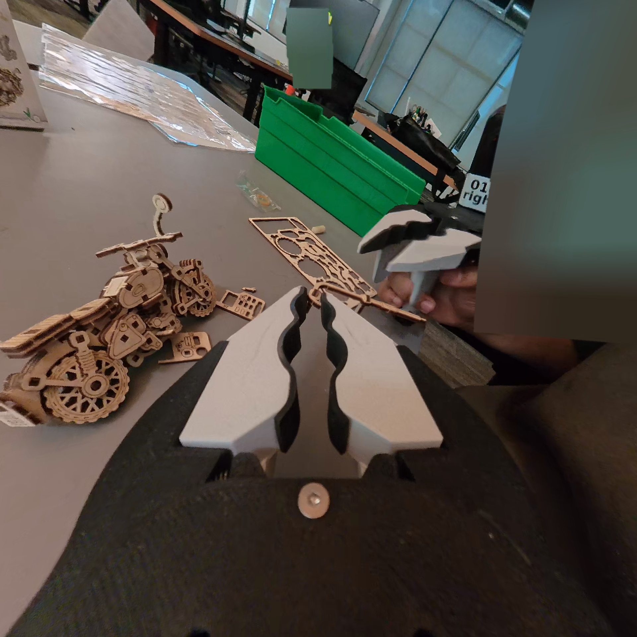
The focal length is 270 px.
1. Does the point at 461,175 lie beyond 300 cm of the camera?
No
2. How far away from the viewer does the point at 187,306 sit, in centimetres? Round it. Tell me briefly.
The point at 187,306 sits 18 cm from the camera.
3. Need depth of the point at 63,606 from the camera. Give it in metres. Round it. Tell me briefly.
Relative to the camera, the point at 63,606 sits at a depth of 0.04 m.
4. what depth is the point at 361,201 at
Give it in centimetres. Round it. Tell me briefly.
In camera coordinates, the point at 361,201 has a depth of 43 cm.
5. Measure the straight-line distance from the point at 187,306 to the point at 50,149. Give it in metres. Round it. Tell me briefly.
The distance separating the point at 187,306 and the point at 50,149 is roughly 0.23 m.
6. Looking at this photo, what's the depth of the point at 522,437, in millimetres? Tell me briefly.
The point at 522,437 sits 206 mm from the camera.
